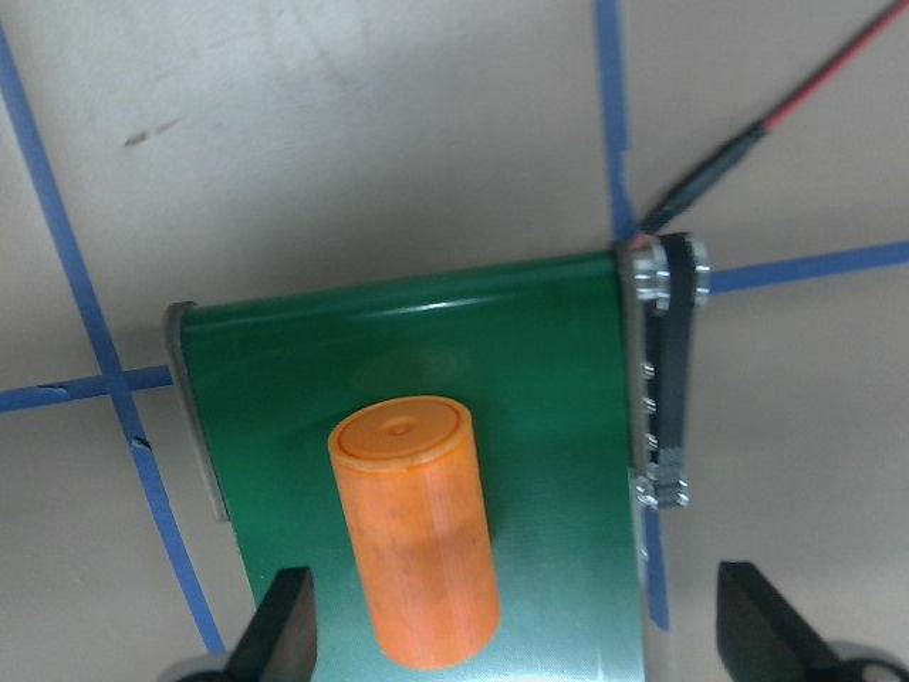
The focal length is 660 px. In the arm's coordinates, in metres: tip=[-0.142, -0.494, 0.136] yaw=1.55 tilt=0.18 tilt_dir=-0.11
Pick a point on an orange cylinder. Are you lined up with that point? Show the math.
Orange cylinder: at (405, 451)
Going straight down, the gripper lands at: (497, 440)
Offset right in the picture ≈ -0.027 m
Offset up in the picture ≈ 0.016 m
Picture right, in the arm's axes = (cos(yaw), sin(yaw)) = (cos(1.55), sin(1.55)) = (0.021, 1.000)
Picture up, in the arm's axes = (-sin(yaw), cos(yaw)) = (-1.000, 0.021)
Move = offset right * picture right + offset up * picture up = -0.027 * (0.021, 1.000) + 0.016 * (-1.000, 0.021) = (-0.017, -0.027) m
Target = tip + move = (-0.142, -0.494) + (-0.017, -0.027) = (-0.159, -0.521) m
Length of the move = sqrt((-0.017)^2 + (-0.027)^2) = 0.032 m
Lined up (within 0.02 m)? 0.032 >= 0.02, so no
